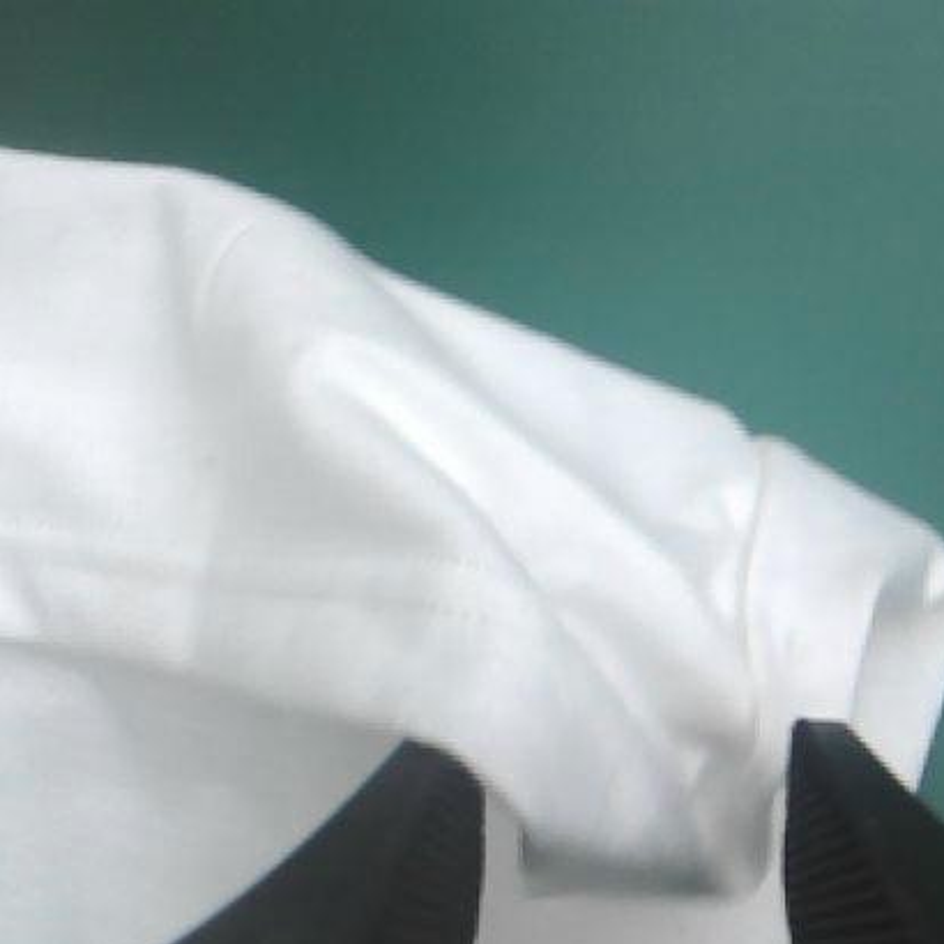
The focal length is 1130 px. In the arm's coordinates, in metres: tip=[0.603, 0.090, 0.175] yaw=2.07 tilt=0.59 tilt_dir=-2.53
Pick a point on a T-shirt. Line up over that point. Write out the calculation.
T-shirt: pixel (236, 459)
Spot straight below the gripper: (646, 789)
Gap right in the picture ≈ -0.065 m
Gap up in the picture ≈ 0.048 m
Picture right, in the arm's axes = (cos(yaw), sin(yaw)) = (cos(2.07), sin(2.07)) = (-0.479, 0.878)
Picture up, in the arm's axes = (-sin(yaw), cos(yaw)) = (-0.878, -0.479)
Move = gap right * picture right + gap up * picture up = -0.065 * (-0.479, 0.878) + 0.048 * (-0.878, -0.479) = (-0.011, -0.080) m
Target = tip + move = (0.603, 0.090) + (-0.011, -0.080) = (0.592, 0.010) m
Length of the move = sqrt((-0.011)^2 + (-0.080)^2) = 0.081 m
Lined up to begin with (within 0.02 m)? 0.081 >= 0.02, so no
